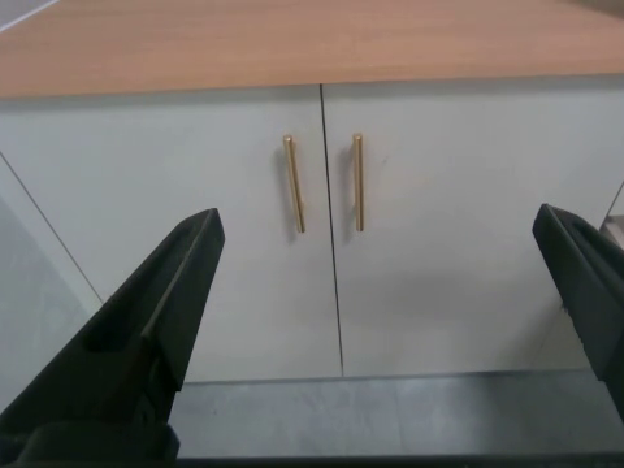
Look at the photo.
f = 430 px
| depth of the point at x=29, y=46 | 20.1 in |
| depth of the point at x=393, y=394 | 37.1 in |
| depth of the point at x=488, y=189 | 21.5 in |
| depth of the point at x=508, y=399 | 35.7 in |
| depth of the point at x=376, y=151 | 20.1 in |
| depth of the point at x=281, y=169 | 20.8 in |
